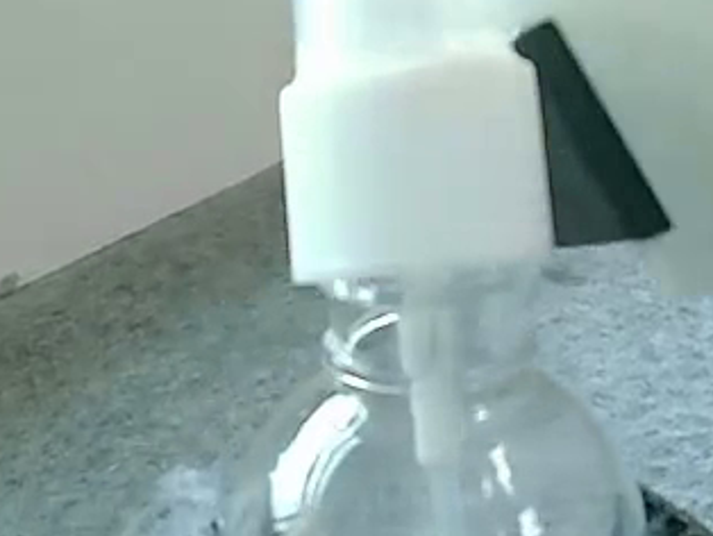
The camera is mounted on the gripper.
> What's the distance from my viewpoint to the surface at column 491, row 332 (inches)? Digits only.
3.9
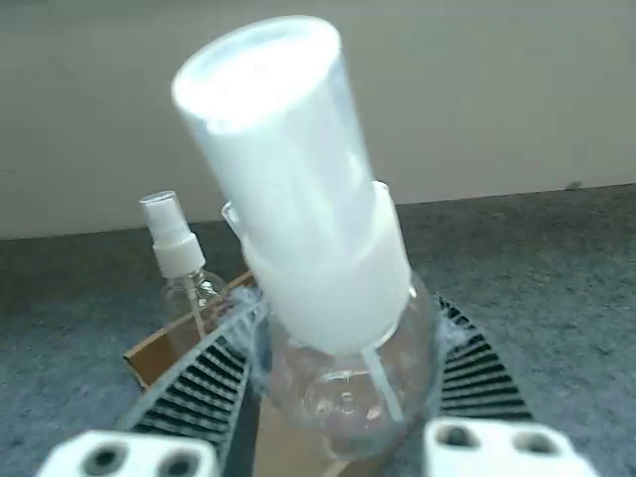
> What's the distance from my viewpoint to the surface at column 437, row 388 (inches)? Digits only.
3.7
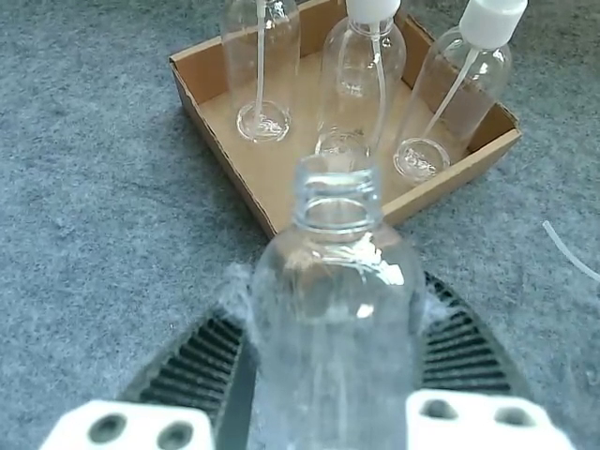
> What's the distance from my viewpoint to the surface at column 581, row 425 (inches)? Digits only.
8.5
